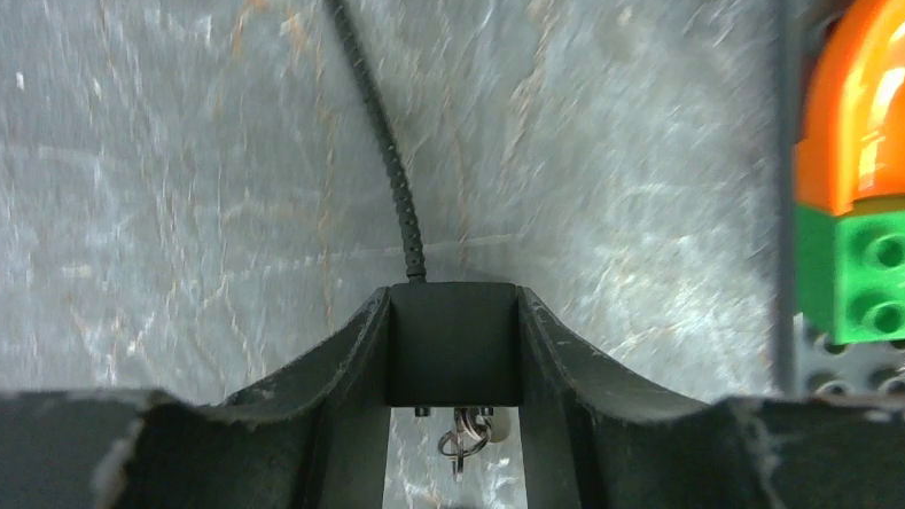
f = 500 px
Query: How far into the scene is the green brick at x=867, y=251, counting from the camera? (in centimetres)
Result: 10.8 centimeters
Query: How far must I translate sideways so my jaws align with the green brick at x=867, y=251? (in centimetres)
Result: 9.1 centimeters to the right
